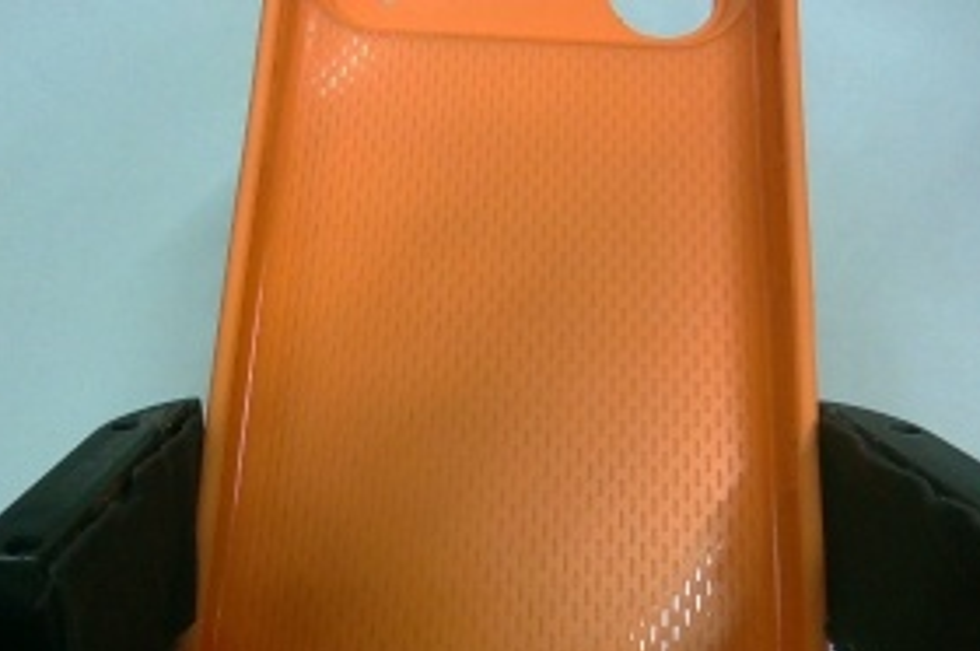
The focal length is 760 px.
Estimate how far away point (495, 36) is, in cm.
10.4
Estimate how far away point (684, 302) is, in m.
0.09
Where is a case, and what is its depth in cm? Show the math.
Location: (512, 390)
Edge pixels: (211, 414), (817, 414)
Size in the image = 817 - 211 = 606 px
Physical size ≈ 7.0 cm
Distance = focal length · physical size / size in the image = 760 · 7.0 / 606 = 8.8 cm
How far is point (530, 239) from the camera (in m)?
0.10
